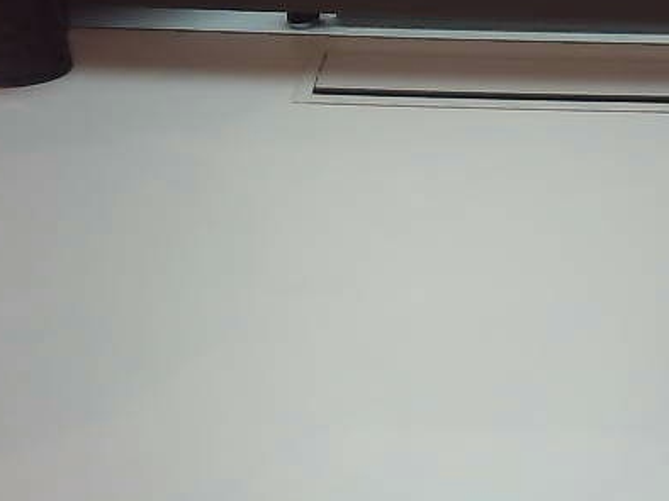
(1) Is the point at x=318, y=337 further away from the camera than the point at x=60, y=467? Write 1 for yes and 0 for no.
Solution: 1
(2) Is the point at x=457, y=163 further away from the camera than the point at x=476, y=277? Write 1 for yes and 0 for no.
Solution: 1
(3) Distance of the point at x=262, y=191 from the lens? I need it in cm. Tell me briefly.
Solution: Roughly 46cm from the viewpoint.
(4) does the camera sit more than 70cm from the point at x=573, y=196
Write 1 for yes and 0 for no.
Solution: 0
